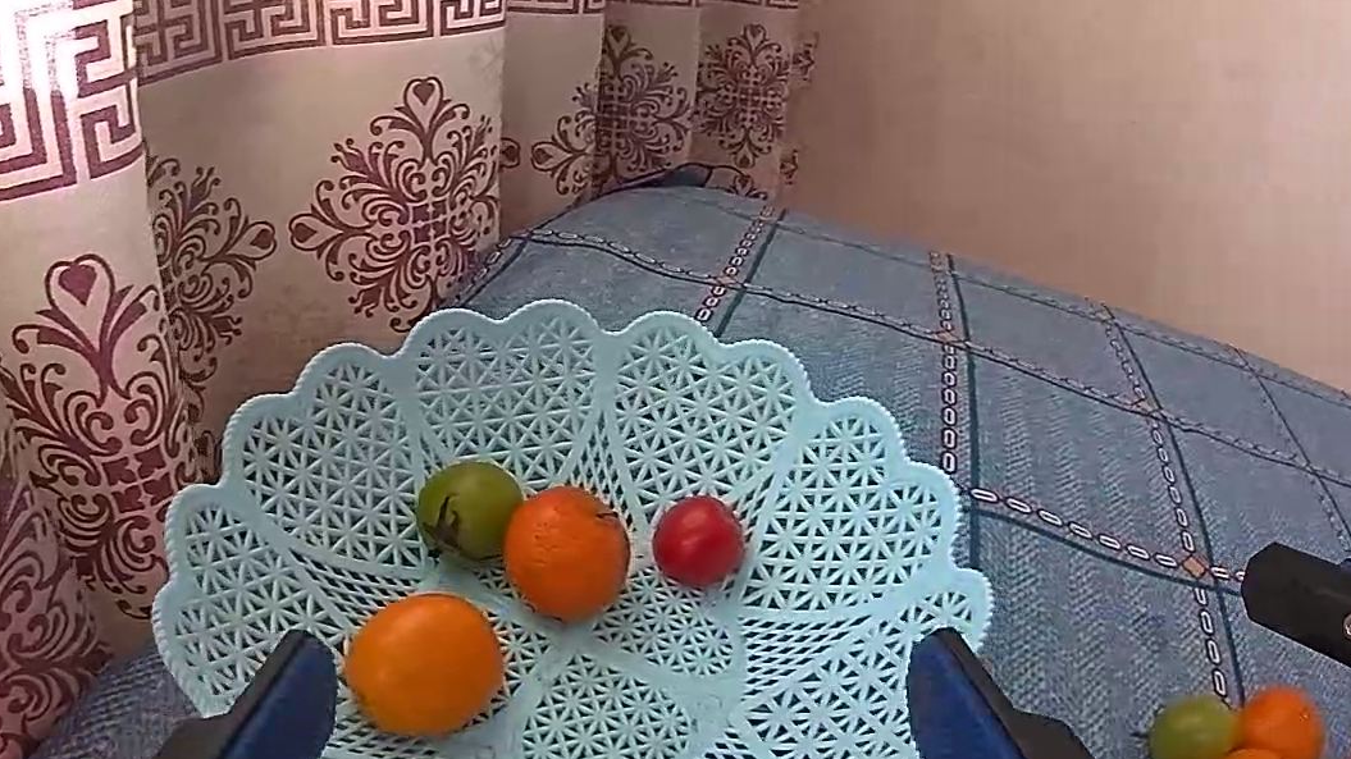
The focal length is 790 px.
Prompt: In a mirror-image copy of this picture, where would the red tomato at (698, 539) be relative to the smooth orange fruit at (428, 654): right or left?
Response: left

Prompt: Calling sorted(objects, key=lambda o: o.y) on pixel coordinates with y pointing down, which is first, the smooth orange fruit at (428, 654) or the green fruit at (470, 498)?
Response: the green fruit

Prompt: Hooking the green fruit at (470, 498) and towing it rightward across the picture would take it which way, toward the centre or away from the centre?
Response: toward the centre

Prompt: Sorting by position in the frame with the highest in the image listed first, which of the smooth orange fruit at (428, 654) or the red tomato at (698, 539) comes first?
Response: the red tomato

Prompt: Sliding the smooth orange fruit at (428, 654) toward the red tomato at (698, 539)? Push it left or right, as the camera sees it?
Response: right

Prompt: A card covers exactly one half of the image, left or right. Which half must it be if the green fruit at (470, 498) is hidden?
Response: left

